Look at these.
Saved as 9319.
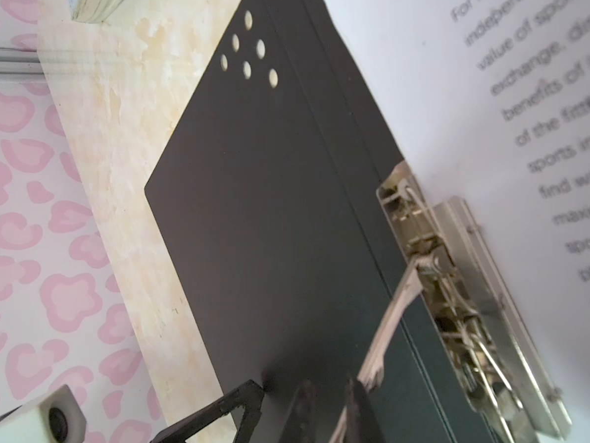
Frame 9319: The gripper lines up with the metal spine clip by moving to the right.
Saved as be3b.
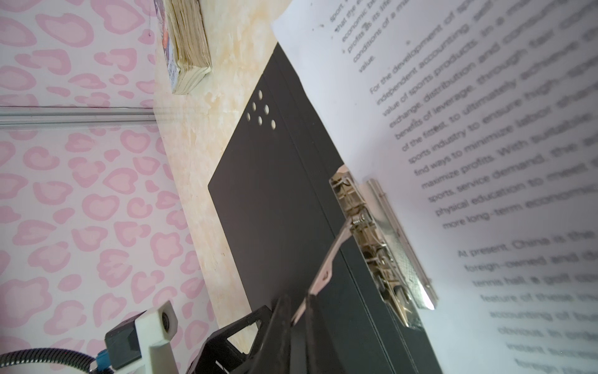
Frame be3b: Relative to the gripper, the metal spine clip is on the right.
